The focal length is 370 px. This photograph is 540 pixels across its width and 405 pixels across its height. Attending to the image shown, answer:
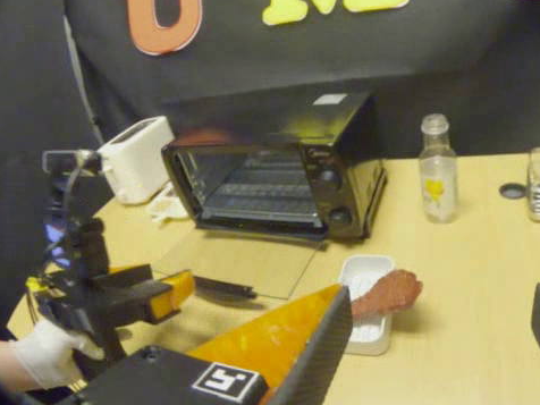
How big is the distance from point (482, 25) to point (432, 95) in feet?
0.709

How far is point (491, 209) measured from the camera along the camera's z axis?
516mm

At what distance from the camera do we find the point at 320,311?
13.4cm

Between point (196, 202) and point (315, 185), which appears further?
point (196, 202)

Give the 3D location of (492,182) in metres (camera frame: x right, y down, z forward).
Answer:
(0.407, -0.036, 0.577)

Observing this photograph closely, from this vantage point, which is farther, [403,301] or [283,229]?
[283,229]

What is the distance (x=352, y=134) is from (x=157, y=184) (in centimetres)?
61.5

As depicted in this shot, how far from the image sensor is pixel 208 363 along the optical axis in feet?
0.314

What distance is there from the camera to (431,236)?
0.519 m

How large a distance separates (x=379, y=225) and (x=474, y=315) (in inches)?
10.05

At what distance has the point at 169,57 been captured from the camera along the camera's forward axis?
3.218 feet

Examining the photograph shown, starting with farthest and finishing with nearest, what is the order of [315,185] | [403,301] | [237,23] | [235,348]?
[237,23], [315,185], [403,301], [235,348]

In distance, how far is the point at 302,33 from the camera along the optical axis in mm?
779

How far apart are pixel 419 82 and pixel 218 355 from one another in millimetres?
781

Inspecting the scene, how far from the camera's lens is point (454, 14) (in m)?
0.591

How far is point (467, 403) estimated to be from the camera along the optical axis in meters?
0.278

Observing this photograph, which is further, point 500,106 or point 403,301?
point 500,106

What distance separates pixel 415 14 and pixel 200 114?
0.666 meters

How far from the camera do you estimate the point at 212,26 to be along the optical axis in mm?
868

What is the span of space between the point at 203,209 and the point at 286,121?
0.254 m

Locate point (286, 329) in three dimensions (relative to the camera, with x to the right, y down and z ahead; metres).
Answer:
(0.002, 0.050, 0.122)

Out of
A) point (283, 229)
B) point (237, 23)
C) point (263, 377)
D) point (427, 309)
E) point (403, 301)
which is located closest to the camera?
point (263, 377)

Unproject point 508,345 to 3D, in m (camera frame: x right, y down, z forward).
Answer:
(0.237, 0.194, 0.312)
